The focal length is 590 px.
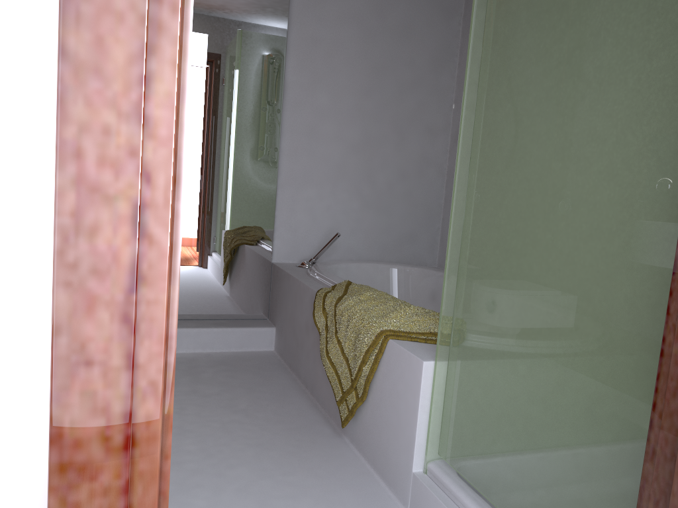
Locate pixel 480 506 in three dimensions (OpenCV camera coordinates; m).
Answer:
(0.35, 0.62, 1.44)

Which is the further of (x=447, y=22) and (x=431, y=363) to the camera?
(x=447, y=22)

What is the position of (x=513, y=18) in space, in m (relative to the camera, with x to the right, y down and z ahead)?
(0.42, -0.56, 1.40)

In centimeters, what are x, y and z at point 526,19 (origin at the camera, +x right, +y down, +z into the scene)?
(43, -54, 136)

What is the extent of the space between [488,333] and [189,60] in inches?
45.5

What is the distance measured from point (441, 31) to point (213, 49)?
134 centimetres

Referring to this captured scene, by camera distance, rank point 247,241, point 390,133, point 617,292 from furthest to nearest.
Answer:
point 390,133, point 247,241, point 617,292

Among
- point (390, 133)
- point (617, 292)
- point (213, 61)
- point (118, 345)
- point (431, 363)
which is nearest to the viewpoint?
point (118, 345)

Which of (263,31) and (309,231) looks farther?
(309,231)

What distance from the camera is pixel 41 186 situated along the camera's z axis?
18.0 inches

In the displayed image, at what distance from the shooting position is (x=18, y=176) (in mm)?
450

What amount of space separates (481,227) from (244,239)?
6.22 feet

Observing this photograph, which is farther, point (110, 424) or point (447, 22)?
point (447, 22)

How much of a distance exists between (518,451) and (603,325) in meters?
0.39

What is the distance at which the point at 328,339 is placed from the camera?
7.24 feet

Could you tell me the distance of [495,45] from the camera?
147 cm

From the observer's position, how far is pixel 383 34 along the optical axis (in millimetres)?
3304

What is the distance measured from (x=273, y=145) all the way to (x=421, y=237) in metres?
1.07

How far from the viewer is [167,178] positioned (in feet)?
1.45

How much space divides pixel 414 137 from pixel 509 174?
83.8 inches

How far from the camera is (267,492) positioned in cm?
173

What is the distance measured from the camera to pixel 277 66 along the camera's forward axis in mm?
3106

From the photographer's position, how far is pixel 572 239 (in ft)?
3.92
